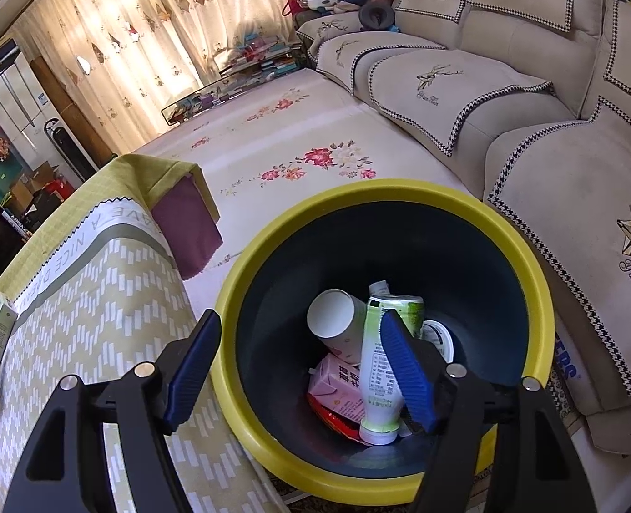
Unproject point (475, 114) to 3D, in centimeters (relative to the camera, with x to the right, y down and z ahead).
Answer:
(45.1, -38.3, 61.1)

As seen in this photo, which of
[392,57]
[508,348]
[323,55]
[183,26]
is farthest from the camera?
[183,26]

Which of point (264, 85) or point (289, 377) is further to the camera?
point (264, 85)

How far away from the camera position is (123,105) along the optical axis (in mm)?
1918

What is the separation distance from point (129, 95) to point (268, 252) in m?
2.816

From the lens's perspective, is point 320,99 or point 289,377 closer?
point 289,377

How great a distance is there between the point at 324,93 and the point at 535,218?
1.434m

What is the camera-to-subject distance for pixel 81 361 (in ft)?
0.466

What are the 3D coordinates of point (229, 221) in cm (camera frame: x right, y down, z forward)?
(-32.2, -13.1, 101.3)

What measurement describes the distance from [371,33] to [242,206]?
1.250 metres

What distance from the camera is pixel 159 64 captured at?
1.838 metres

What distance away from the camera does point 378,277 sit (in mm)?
291

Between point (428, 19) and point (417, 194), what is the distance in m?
1.643

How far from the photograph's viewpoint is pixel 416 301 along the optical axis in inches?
9.15

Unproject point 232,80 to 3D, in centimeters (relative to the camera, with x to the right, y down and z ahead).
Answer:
(-69.4, -150.4, 197.8)

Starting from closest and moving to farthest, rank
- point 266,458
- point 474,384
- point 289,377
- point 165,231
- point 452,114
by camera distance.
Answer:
point 474,384, point 266,458, point 289,377, point 165,231, point 452,114

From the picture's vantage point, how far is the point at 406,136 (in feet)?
3.416

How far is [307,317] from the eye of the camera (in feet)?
0.945

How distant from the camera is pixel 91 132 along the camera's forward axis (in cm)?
186.6

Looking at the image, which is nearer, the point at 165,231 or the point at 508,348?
the point at 508,348

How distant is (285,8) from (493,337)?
2.786 meters

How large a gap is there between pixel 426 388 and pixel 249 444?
0.387 ft

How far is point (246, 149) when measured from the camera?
132.6 cm
